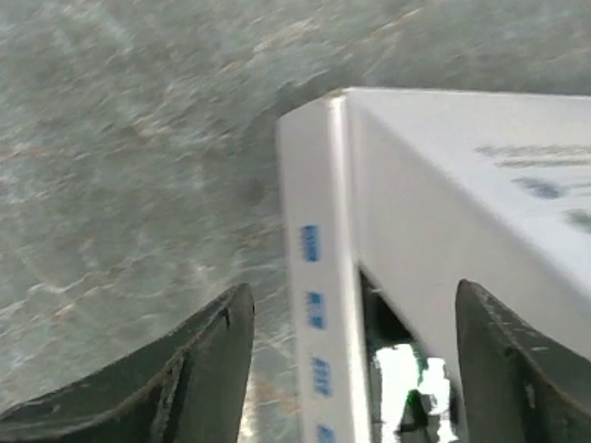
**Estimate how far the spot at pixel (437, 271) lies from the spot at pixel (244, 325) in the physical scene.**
7.2 cm

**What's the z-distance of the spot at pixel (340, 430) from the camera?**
24.6 cm

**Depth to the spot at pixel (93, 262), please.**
25.3 cm

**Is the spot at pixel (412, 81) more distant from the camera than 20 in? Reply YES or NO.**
NO

